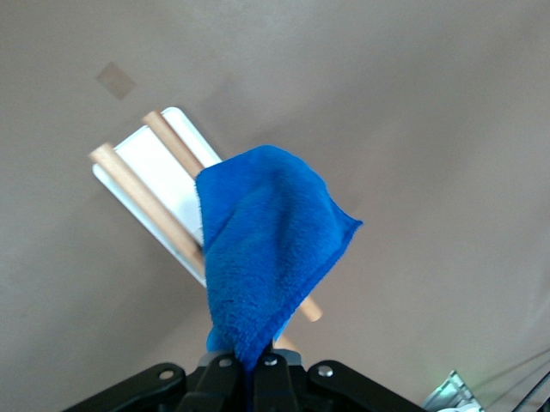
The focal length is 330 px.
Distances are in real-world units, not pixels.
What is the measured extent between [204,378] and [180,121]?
0.287 m

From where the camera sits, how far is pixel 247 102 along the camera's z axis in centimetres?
37.0

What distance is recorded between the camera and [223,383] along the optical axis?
0.341 ft

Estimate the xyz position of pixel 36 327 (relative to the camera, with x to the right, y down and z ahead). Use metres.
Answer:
(-0.246, 0.121, 0.337)

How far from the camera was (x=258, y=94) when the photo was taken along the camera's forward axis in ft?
1.221

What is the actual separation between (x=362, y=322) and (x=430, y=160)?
24.9 cm

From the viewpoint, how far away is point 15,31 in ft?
0.961

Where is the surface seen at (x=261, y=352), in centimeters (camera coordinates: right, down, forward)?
(-0.6, 5.3, 12.2)

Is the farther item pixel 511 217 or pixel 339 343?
pixel 511 217

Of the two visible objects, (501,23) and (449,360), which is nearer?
(501,23)

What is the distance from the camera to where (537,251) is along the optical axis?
0.577 m

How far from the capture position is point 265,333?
125 mm

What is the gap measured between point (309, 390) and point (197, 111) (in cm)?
31.1

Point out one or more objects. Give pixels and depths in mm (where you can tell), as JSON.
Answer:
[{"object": "towel", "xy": [267, 258], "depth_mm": 149}, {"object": "rack", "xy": [155, 184]}]

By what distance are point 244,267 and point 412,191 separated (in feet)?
1.258

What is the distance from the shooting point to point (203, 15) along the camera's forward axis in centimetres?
34.0

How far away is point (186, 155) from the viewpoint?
0.255m

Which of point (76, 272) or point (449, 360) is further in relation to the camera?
point (449, 360)
